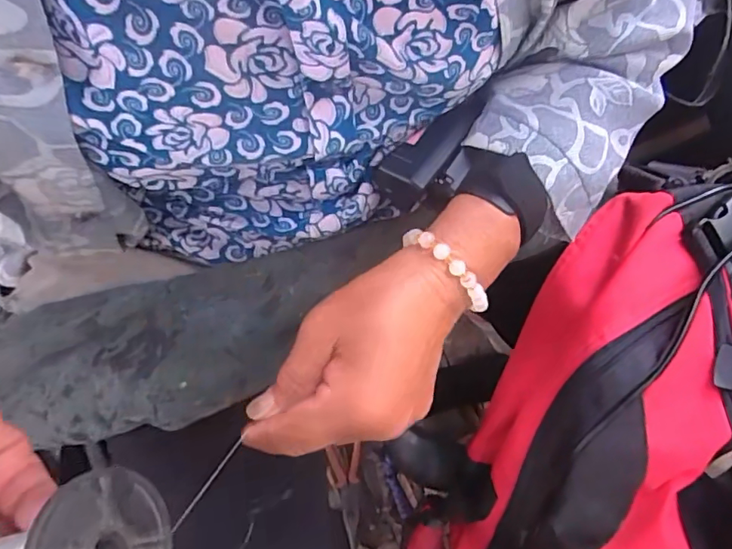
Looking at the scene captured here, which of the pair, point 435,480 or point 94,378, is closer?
point 94,378

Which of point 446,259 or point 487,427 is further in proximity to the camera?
point 487,427

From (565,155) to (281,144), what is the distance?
150 mm

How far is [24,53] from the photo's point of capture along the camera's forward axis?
0.225 m

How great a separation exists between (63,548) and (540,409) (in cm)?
29.3

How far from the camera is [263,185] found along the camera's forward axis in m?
0.309

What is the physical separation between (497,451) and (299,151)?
0.984ft

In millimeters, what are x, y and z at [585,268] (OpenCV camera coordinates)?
(161, -5, 360)

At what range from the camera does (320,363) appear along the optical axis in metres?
0.255

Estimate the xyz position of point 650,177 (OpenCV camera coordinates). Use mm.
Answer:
(219, -75, 372)

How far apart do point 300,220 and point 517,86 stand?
148 millimetres

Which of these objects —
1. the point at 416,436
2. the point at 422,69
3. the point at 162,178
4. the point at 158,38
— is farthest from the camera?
the point at 416,436

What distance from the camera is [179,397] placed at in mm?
350

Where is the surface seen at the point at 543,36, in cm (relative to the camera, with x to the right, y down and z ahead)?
(9.7, -12.8, 27.2)

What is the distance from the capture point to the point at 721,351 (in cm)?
30.2

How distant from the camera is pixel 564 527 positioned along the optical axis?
1.142 feet

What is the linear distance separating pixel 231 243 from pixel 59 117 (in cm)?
11.8

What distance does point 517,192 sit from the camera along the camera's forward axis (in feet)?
0.877

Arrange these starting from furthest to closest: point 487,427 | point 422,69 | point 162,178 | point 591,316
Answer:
point 487,427 → point 591,316 → point 162,178 → point 422,69

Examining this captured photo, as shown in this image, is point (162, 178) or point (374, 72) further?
point (162, 178)

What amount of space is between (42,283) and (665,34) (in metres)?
0.441

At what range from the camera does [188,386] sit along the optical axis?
352mm

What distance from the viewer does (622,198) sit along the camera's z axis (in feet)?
1.212
